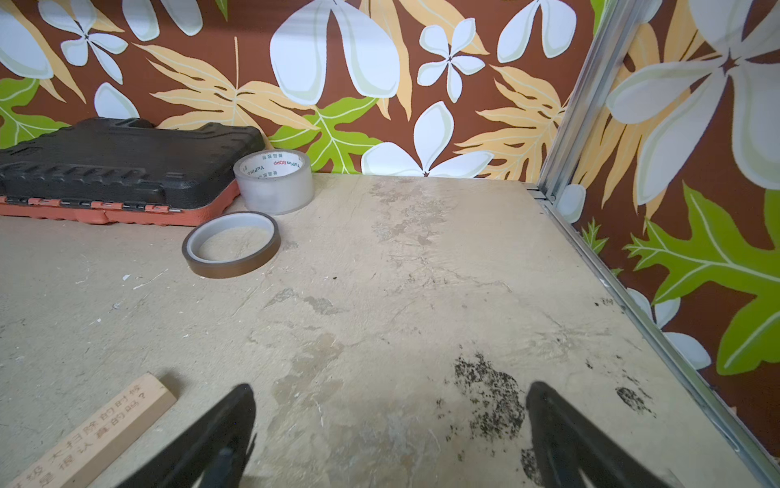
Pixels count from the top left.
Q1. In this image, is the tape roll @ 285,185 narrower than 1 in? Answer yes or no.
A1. no

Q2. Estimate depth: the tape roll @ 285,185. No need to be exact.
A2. about 13 in

